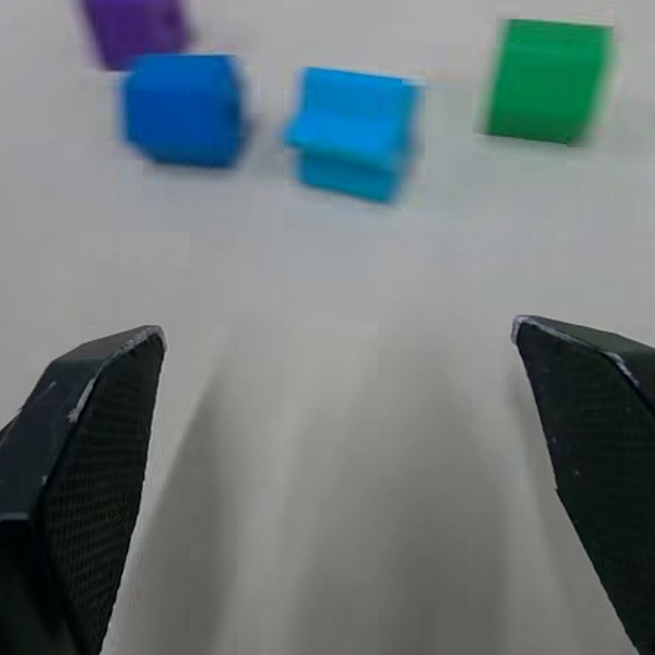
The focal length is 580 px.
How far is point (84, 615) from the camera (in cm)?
6.5
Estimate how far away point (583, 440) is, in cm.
8.0
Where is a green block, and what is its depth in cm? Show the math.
Pixel: (554, 62)
Edges: (542, 138), (558, 22)
Span in pixels = √((558 − 542)² + (138 − 22)²) = 117 px
Real span ≈ 3.2 cm
Depth = focal length × real span / span in pixels = 580 × 3.2 / 117 = 15.9 cm
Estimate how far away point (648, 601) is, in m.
0.067
